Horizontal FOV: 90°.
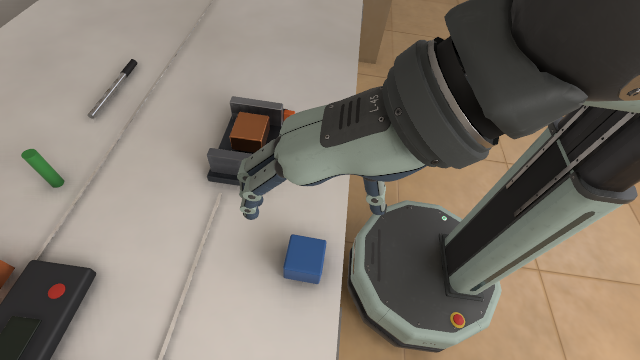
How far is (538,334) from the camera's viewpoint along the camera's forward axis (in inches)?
49.47

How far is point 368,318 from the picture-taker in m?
1.132

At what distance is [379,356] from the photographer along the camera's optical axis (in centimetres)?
116.0

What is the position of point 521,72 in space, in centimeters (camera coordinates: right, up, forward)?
(7.5, 4.0, 11.9)

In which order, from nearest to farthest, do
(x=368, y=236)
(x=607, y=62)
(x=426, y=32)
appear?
1. (x=607, y=62)
2. (x=368, y=236)
3. (x=426, y=32)

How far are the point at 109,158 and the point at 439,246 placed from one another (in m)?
1.057

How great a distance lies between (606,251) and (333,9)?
5.513 feet

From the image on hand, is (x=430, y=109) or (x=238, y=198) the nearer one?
(x=430, y=109)

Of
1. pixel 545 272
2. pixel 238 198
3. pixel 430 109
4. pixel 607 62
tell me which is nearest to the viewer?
pixel 607 62

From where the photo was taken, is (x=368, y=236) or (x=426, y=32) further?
(x=426, y=32)

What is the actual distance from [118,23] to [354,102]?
727mm

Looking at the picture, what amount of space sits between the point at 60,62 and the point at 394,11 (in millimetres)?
2691

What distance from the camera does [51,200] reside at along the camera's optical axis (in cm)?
42.3

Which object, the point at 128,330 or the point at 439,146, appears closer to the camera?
the point at 439,146

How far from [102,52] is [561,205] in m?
0.950

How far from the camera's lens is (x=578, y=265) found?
145.2 centimetres

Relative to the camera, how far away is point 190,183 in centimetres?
45.8

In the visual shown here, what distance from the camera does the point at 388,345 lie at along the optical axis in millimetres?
1184

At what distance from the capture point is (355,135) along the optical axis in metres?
0.165

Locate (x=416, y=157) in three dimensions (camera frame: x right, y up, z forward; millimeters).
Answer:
(47, 11, 155)

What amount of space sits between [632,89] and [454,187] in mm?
1654

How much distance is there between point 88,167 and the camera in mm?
459

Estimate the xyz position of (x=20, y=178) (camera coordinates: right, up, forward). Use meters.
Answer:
(-0.410, 0.002, 0.438)
